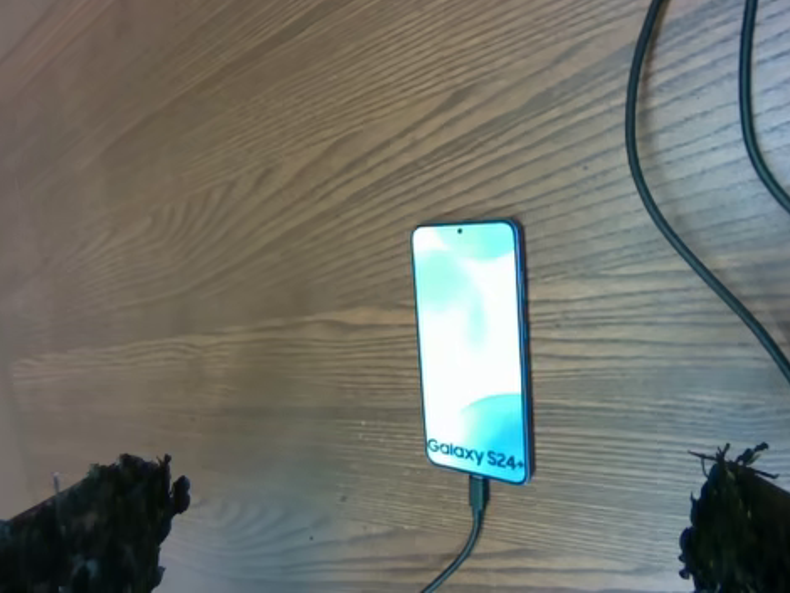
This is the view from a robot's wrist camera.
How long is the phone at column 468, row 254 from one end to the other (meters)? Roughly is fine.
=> Around 0.16 meters
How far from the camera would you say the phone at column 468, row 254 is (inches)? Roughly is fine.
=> Around 13 inches
